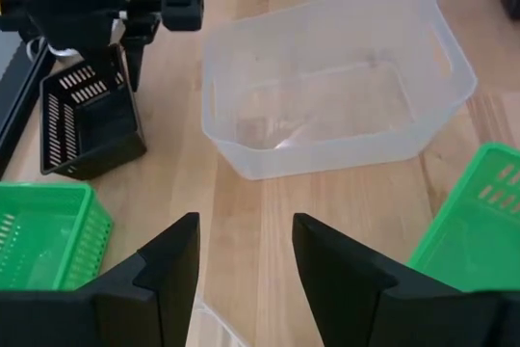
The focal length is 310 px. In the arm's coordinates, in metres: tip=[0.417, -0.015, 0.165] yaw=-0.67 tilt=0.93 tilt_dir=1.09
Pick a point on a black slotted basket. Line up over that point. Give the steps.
Black slotted basket: at (88, 120)
Spot straight below the gripper: (288, 309)
Error right in the image ≈ -0.236 m
Error up in the image ≈ 0.245 m
Image right, in the arm's axes = (cos(yaw), sin(yaw)) = (cos(-0.67), sin(-0.67)) = (0.784, -0.621)
Image up, in the arm's axes = (-sin(yaw), cos(yaw)) = (0.621, 0.784)
Move = error right · image right + error up · image up = -0.236 · (0.784, -0.621) + 0.245 · (0.621, 0.784) = (-0.033, 0.339) m
Goal = tip + move = (0.417, -0.015) + (-0.033, 0.339) = (0.384, 0.324) m
Distance to move = √((-0.033)² + 0.339²) = 0.341 m
Lined up before the move (within 0.02 m)? 0.341 ≥ 0.02, so no
